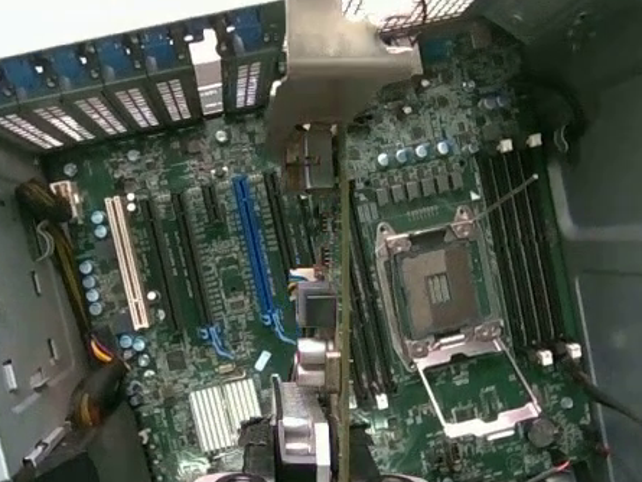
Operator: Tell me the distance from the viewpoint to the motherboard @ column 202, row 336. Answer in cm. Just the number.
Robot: 36.0
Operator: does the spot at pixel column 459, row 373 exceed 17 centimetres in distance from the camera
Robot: yep
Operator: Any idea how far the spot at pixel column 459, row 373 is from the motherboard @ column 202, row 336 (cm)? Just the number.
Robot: 17.7
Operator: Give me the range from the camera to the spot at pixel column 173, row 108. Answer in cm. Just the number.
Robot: 32.8
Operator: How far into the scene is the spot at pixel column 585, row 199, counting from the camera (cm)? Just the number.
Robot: 38.0
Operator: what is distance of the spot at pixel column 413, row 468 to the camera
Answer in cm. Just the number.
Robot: 38.8
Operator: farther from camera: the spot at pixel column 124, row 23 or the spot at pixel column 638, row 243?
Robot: spot at pixel column 638, row 243
